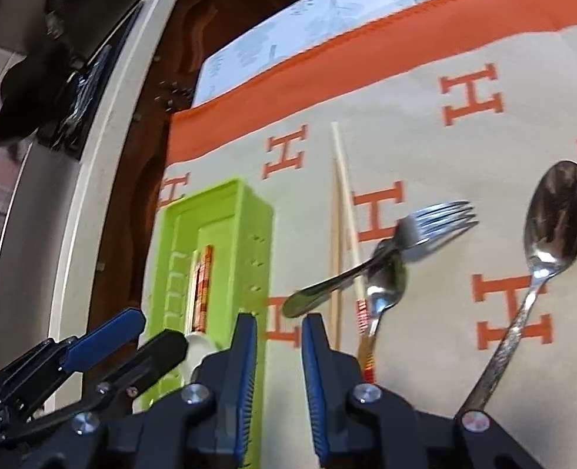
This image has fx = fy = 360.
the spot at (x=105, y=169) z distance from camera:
443 mm
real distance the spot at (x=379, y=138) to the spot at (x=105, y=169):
366 mm
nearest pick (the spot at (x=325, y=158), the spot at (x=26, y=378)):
the spot at (x=26, y=378)
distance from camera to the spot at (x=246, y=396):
81 mm
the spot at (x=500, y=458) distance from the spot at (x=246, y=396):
61 mm
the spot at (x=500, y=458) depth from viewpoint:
55 mm
